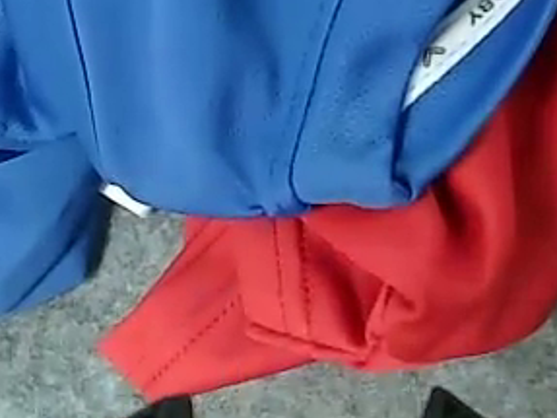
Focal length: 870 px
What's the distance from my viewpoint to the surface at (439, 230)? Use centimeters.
Approx. 17.5 cm.
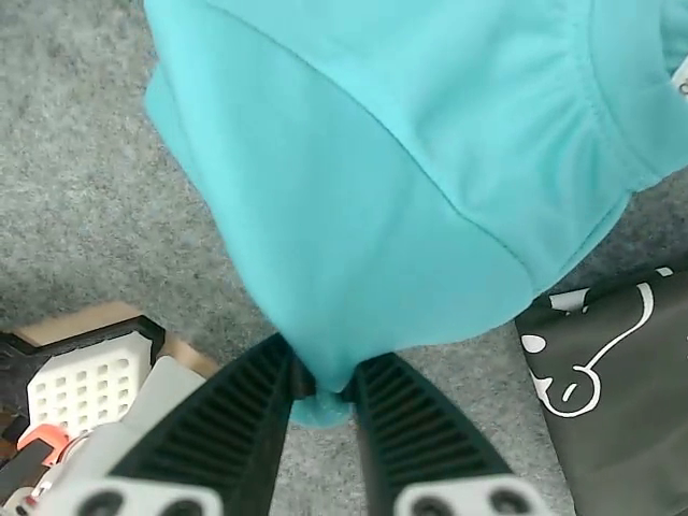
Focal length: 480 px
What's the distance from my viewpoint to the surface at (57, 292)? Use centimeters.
Approx. 22.6 cm.
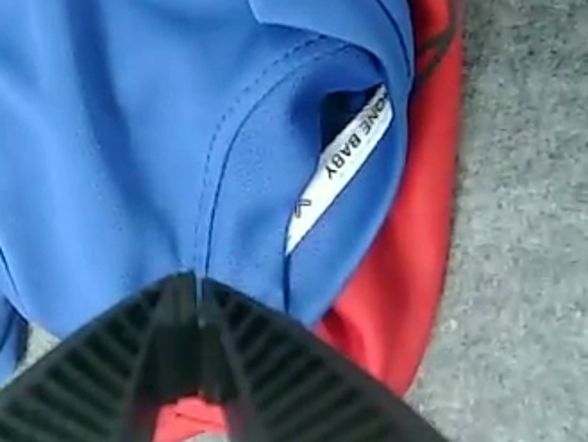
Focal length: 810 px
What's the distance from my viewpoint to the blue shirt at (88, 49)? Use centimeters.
Approx. 17.7 cm.
